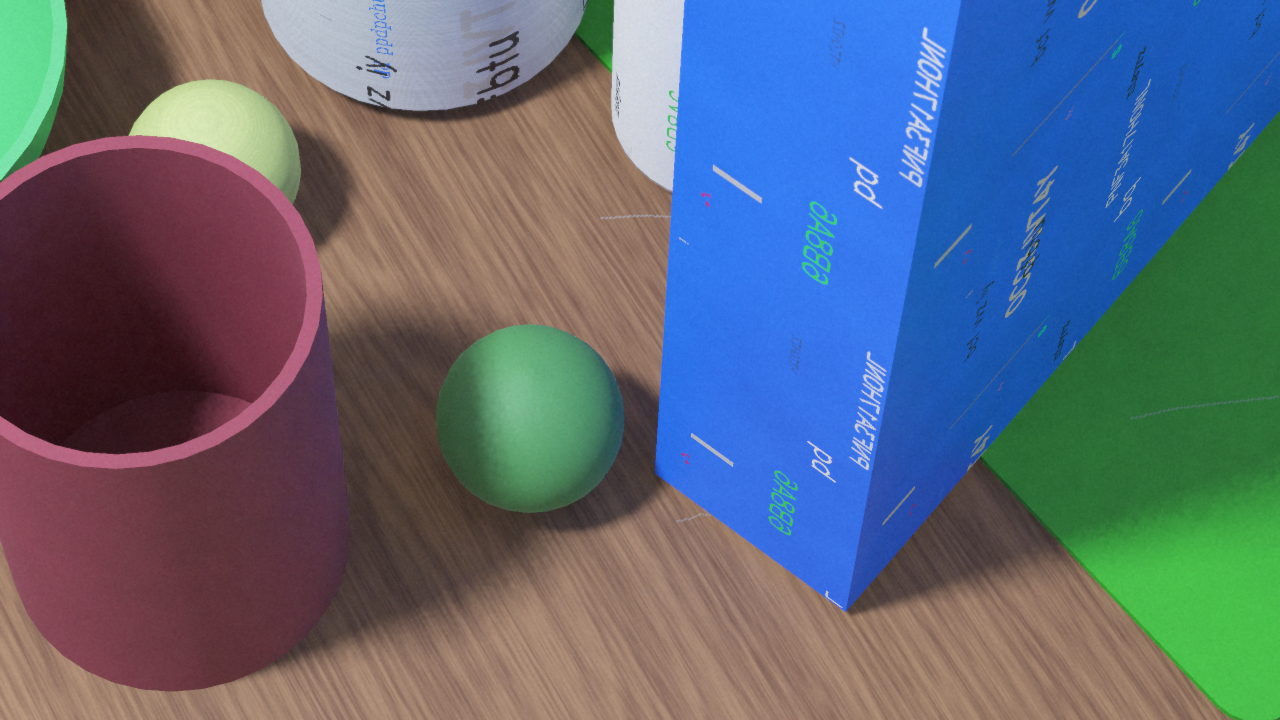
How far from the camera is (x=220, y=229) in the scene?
64.9 cm

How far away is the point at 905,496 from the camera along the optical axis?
673mm

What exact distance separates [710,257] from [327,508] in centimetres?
10.3

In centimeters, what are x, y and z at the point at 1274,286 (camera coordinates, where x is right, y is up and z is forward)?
(14.6, 1.7, 73.6)

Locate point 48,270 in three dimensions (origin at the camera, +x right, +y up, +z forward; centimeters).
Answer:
(-12.0, 1.8, 65.2)

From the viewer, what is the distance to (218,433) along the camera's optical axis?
1.958 ft

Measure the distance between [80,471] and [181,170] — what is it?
2.80 inches

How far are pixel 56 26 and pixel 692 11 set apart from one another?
0.20 metres

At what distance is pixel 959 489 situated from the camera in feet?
2.33

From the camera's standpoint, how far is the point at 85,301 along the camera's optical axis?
67.0 centimetres

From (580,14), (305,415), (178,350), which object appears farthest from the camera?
(580,14)

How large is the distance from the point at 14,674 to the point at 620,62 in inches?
7.46

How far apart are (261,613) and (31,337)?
75 mm

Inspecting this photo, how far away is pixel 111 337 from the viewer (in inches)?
27.01

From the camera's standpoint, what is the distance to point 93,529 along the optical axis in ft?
2.02

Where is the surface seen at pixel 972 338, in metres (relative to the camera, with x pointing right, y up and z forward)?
(0.066, 0.004, 0.638)

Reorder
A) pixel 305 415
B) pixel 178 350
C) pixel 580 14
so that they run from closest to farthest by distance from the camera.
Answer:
1. pixel 305 415
2. pixel 178 350
3. pixel 580 14

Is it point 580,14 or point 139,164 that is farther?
point 580,14

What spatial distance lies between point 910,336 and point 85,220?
171mm

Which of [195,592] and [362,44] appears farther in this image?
[362,44]

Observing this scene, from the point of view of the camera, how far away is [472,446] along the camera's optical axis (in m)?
0.68

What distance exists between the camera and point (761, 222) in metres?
0.59
